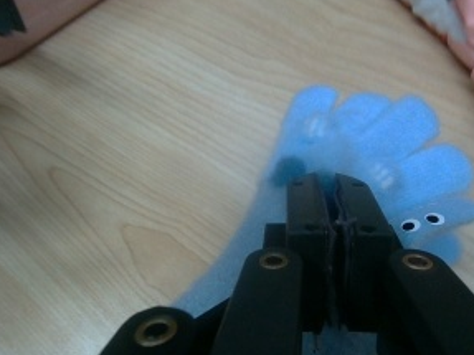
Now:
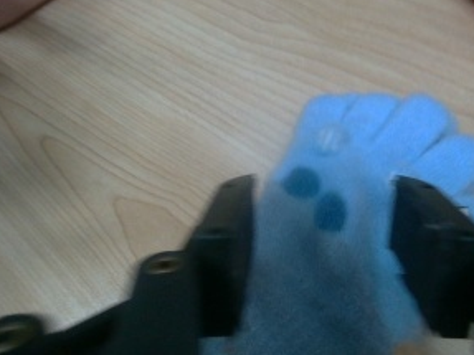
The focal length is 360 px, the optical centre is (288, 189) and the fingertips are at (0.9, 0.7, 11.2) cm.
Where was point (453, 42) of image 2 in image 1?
[423, 78]
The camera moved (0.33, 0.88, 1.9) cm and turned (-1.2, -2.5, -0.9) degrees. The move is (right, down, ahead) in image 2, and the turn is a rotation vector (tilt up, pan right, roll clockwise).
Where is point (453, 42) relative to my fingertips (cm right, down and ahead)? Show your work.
Same point in image 1: (423, 78)
Lens distortion: small
Without the rotation = (423, 78) rotated by (1.2, 2.5, 0.9) degrees = (444, 70)
Shift in y = 70 − 42 = 28 px
Pixels from centre = 70 − 189 = -119 px
Depth = (focal length × move down − pixels from centre × move ahead) ÷ shift = (360 × 0.88 − (-119) × 1.9) ÷ 28 = (316.8 − (-226.1)) ÷ 28 = 542.9 ÷ 28 = 19.4 cm
Right of the camera = (x − centre x) × depth ÷ focal length = (453 − 288) × 19.4 ÷ 360 = 8.9 cm
Down from the camera = (y − centre y) × depth ÷ focal length = (42 − 189) × 19.4 ÷ 360 = -7.9 cm
From the fingertips = (right, down, depth) − fingertips = (8.9, -7.9, 19.4) − (0.9, 0.7, 11.2) = (8.0, -8.6, 8.2) cm
Between the fingers? no
